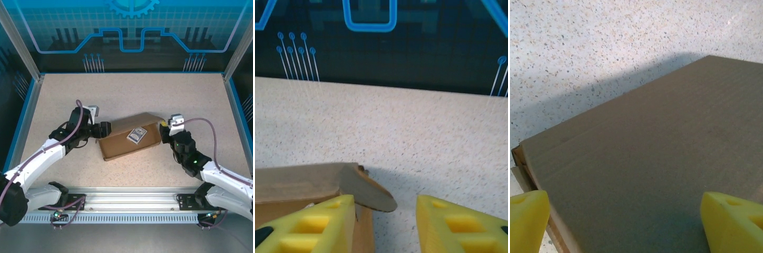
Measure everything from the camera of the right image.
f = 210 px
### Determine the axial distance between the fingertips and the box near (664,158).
4.6 cm

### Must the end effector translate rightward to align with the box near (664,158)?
Yes

